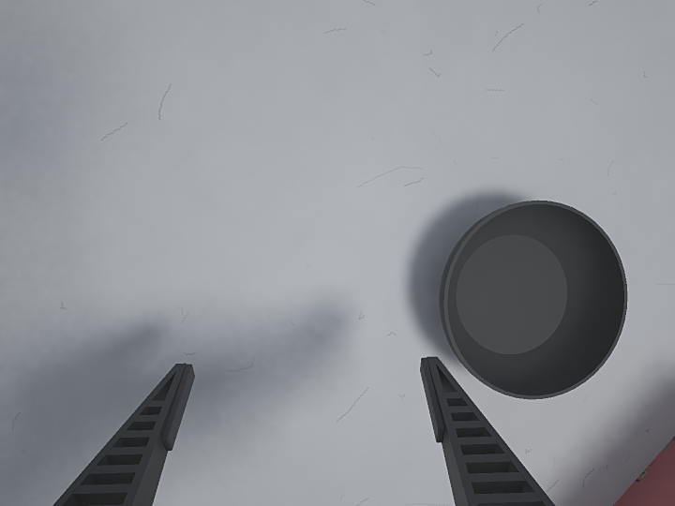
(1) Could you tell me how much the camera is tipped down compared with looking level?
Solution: Around 81 deg
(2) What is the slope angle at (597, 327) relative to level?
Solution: Around 64 deg
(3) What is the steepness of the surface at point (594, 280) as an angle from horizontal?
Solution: Around 53 deg
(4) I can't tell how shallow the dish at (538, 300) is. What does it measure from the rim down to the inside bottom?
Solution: Around 2.1 cm
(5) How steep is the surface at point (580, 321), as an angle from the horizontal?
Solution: Around 43 deg
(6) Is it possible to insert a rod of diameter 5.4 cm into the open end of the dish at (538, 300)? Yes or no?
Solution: Yes
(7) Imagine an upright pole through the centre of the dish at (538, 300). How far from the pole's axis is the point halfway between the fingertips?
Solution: Around 10.4 cm
